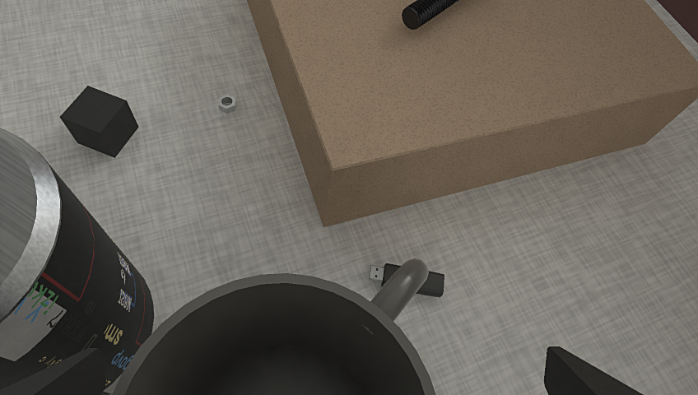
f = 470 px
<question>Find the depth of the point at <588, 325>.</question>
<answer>0.242 m.</answer>
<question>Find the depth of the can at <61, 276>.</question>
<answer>0.130 m.</answer>
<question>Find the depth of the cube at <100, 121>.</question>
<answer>0.241 m.</answer>
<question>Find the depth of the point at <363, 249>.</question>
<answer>0.248 m.</answer>
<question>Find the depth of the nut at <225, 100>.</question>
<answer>0.282 m.</answer>
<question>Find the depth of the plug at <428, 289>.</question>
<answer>0.234 m.</answer>
